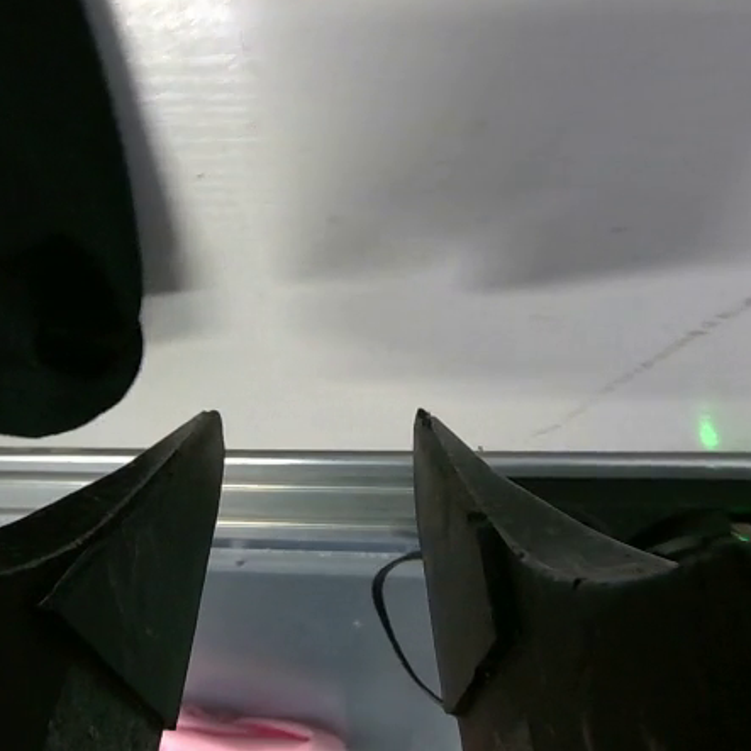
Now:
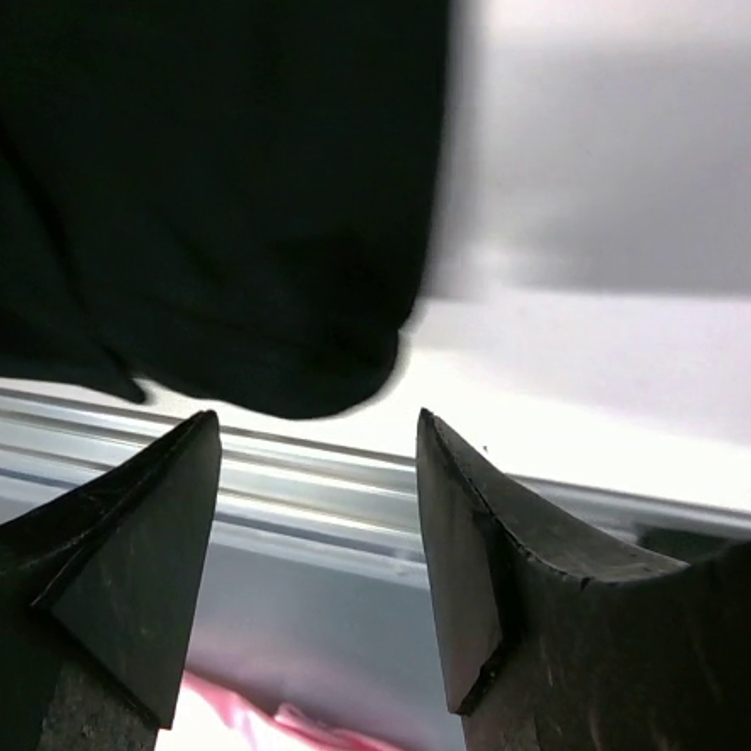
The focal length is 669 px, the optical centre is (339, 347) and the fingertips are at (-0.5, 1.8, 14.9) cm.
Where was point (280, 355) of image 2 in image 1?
[16, 370]
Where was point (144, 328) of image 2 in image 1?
out of view
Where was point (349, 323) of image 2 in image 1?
[79, 329]
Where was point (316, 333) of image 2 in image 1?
[47, 342]
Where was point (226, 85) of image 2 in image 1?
out of view
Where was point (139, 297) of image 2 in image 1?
out of view
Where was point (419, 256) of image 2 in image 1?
[136, 252]
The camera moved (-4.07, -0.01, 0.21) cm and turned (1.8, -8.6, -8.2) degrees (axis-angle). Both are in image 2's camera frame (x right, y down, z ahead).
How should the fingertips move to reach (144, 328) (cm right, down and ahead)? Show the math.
Same point in image 1: out of view, so can't triangulate
Depth by eye ~ 20.5 cm
Right of the camera = (x - centre x) * depth / focal length = (144 - 339) * 20.5 / 669 = -6.0 cm
Down from the camera = (y - centre y) * depth / focal length = (328 - 347) * 20.5 / 669 = -0.6 cm
Offset = (right, down, depth) - fingertips = (-6.0, -0.6, 20.5) - (-0.5, 1.8, 14.9) = (-5.5, -2.4, 5.6) cm
Between the fingers? no
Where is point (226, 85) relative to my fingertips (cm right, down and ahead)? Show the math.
Same point in image 1: out of view, so can't triangulate
Depth by eye ~ 15.0 cm
Right of the camera = (x - centre x) * depth / focal length = (226 - 339) * 15.0 / 669 = -2.5 cm
Down from the camera = (y - centre y) * depth / focal length = (85 - 347) * 15.0 / 669 = -5.9 cm
Offset = (right, down, depth) - fingertips = (-2.5, -5.9, 15.0) - (-0.5, 1.8, 14.9) = (-2.0, -7.7, 0.1) cm
Between the fingers? no
